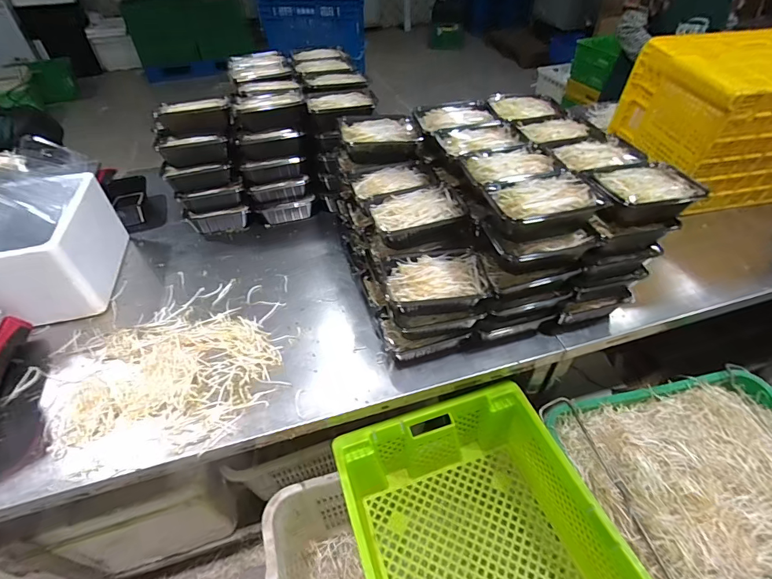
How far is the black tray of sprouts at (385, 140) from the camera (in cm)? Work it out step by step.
Edges: (341, 143), (422, 137)
Real span ≈ 18.6 cm
Apparent span = sqrt((422 - 341)^2 + (143 - 137)^2) = 81 px
Focal length ≈ 400 px
Distance = focal length * real span / apparent span = 400 * 18.6 / 81 = 91.9 cm
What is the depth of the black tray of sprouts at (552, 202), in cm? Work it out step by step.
Edges: (492, 220), (602, 195)
Real span ≈ 19.4 cm
Apparent span = sqrt((602 - 492)^2 + (220 - 195)^2) = 113 px
Distance = focal length * real span / apparent span = 400 * 19.4 / 113 = 68.7 cm
